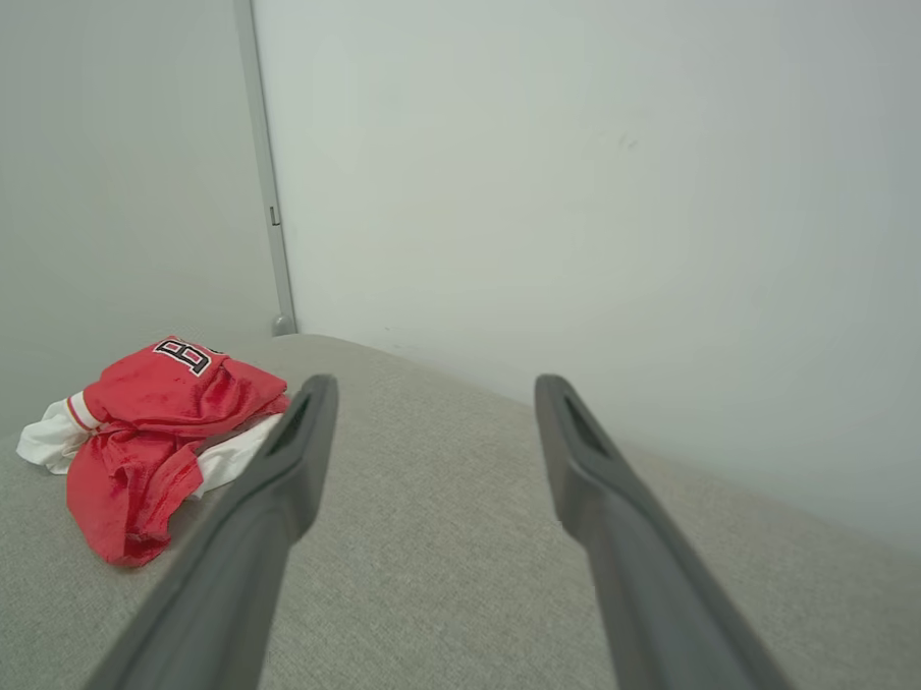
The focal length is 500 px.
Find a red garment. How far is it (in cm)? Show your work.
Position in the image: (175, 395)
Edge pixels: (77, 522), (223, 354)
Span in pixels = sqrt((223 - 77)^2 + (522 - 354)^2) = 223 px
Physical span: about 17.1 cm
Distance = focal length * physical span / span in pixels = 500 * 17.1 / 223 = 38.3 cm
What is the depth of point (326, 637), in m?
0.273
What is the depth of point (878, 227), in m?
0.422
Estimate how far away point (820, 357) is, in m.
0.481
